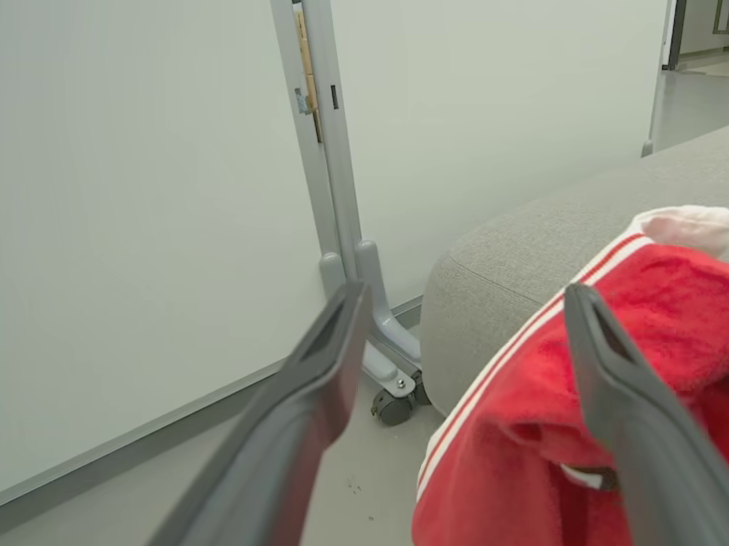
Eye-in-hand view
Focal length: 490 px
Query: What is the depth value of the surface at [574, 105] in mm? Return JSON.
Result: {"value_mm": 1027}
Query: Estimate how far the surface at [574, 105] lies from the surface at [390, 488] in the physical scene. (Unit: mm) Return JSON.
Result: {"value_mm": 877}
Query: Give me the range from the camera to the surface at [513, 476]. (Unit: mm) Return JSON.
Result: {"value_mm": 106}
Query: From where this photo was taken, how far away is the surface at [216, 139] in mm? Return JSON.
Result: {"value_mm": 685}
Query: Does the gap between the lens and the surface at [475, 99] exceed 2000 millimeters? Return JSON.
Result: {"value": false}
Query: In terms of depth, which comes first from the camera: the surface at [396, 101] or the surface at [390, 488]? Return JSON.
Result: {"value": "surface at [390, 488]"}
